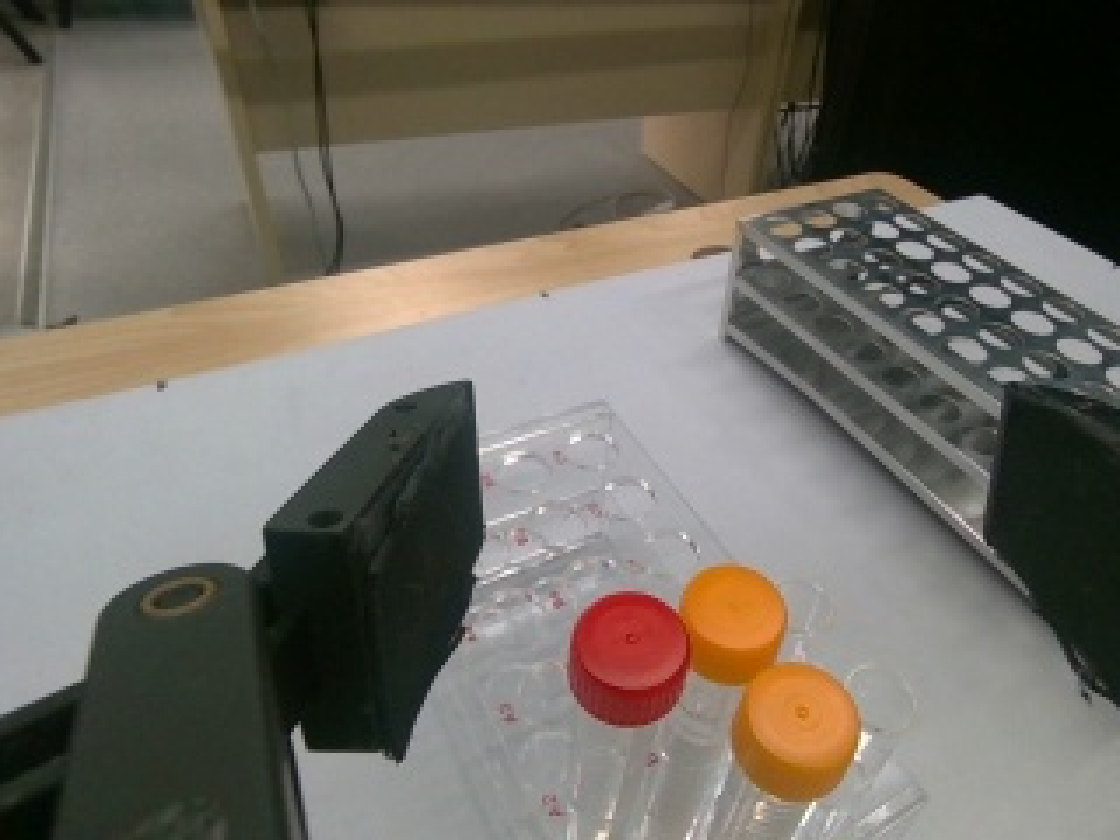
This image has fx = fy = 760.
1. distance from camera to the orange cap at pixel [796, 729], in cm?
12.6 centimetres.
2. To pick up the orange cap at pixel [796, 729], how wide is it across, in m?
0.020 metres.
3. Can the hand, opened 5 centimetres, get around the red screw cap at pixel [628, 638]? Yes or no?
Yes.
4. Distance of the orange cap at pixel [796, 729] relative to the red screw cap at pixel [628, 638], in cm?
3.2 centimetres.
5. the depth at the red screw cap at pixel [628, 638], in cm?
13.0 centimetres.
